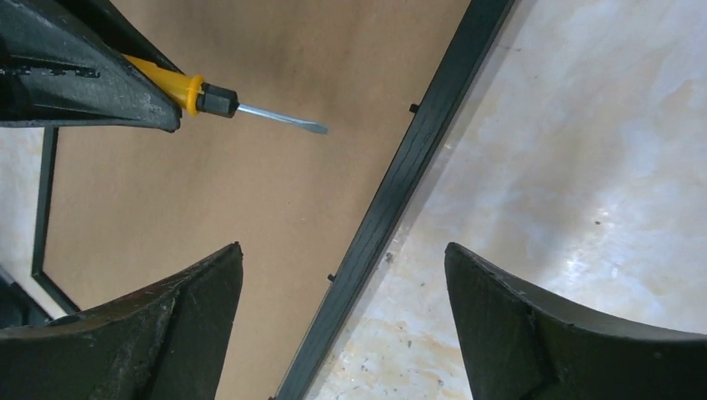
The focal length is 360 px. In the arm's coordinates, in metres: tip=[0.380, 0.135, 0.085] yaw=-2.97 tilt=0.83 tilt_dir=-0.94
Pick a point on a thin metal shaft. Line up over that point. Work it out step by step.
Thin metal shaft: pixel (310, 125)
Where the gripper would land: (393, 225)
Offset right in the image: about -0.050 m
Offset up in the image: about 0.056 m
Image right, in the arm's axes = (cos(yaw), sin(yaw)) = (cos(-2.97), sin(-2.97)) = (-0.985, -0.171)
Image up, in the arm's axes = (-sin(yaw), cos(yaw)) = (0.171, -0.985)
Move = offset right * image right + offset up * image up = -0.050 * (-0.985, -0.171) + 0.056 * (0.171, -0.985) = (0.059, -0.047) m
Target = tip + move = (0.380, 0.135) + (0.059, -0.047) = (0.439, 0.088) m
Distance to move = sqrt(0.059^2 + (-0.047)^2) = 0.075 m
Lined up before the move (within 0.02 m)? 0.075 >= 0.02, so no
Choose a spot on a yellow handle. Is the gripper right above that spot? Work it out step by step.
Yellow handle: pixel (180, 85)
Where the gripper would land: (393, 225)
Offset right in the image: about -0.079 m
Offset up in the image: about 0.071 m
Image right, in the arm's axes = (cos(yaw), sin(yaw)) = (cos(-2.97), sin(-2.97)) = (-0.985, -0.171)
Image up, in the arm's axes = (-sin(yaw), cos(yaw)) = (0.171, -0.985)
Move = offset right * image right + offset up * image up = -0.079 * (-0.985, -0.171) + 0.071 * (0.171, -0.985) = (0.090, -0.056) m
Target = tip + move = (0.380, 0.135) + (0.090, -0.056) = (0.470, 0.079) m
Distance to move = sqrt(0.090^2 + (-0.056)^2) = 0.106 m
Lined up (within 0.02 m)? 0.106 >= 0.02, so no
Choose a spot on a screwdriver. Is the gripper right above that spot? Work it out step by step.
Screwdriver: pixel (199, 96)
Where the gripper would land: (393, 225)
Offset right in the image: about -0.073 m
Offset up in the image: about 0.066 m
Image right, in the arm's axes = (cos(yaw), sin(yaw)) = (cos(-2.97), sin(-2.97)) = (-0.985, -0.171)
Image up, in the arm's axes = (-sin(yaw), cos(yaw)) = (0.171, -0.985)
Move = offset right * image right + offset up * image up = -0.073 * (-0.985, -0.171) + 0.066 * (0.171, -0.985) = (0.083, -0.053) m
Target = tip + move = (0.380, 0.135) + (0.083, -0.053) = (0.463, 0.082) m
Distance to move = sqrt(0.083^2 + (-0.053)^2) = 0.098 m
Lined up (within 0.02 m)? 0.098 >= 0.02, so no
